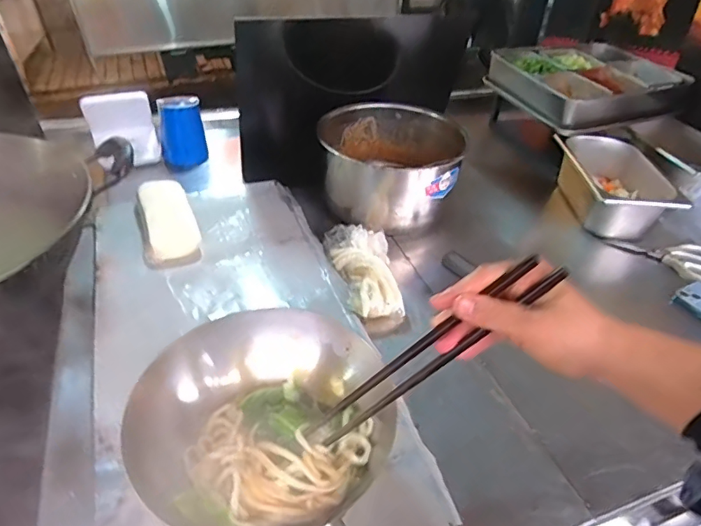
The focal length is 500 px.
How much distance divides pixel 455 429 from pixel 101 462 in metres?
0.37

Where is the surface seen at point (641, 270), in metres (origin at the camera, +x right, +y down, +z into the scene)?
(0.482, 0.013, 0.824)

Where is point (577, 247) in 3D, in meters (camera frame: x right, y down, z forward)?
(0.396, -0.026, 0.869)

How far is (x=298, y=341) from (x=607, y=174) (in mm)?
764

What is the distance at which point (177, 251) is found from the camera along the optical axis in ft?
2.38

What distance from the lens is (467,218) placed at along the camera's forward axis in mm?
1082

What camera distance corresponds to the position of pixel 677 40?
0.99 meters

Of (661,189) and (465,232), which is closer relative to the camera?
(661,189)

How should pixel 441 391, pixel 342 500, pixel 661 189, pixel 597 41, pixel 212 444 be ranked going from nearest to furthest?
pixel 342 500, pixel 212 444, pixel 441 391, pixel 661 189, pixel 597 41

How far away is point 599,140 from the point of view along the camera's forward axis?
0.98 metres

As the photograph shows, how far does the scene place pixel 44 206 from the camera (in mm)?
672

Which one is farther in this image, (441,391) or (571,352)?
(441,391)

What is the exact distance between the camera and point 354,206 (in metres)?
0.80

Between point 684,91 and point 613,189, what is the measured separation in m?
0.28

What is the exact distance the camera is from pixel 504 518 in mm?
496

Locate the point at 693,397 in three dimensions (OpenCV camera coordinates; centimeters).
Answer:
(22.3, 8.7, 32.4)

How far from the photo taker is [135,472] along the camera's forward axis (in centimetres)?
40.9

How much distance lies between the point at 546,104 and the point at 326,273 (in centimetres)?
57.1

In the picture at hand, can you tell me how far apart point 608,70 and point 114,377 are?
1.05 m

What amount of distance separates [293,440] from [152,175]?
2.384 feet

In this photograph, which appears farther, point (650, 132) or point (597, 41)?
point (597, 41)

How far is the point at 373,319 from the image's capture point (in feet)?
2.25

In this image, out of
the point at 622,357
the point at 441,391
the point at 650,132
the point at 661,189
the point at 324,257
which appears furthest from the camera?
the point at 650,132
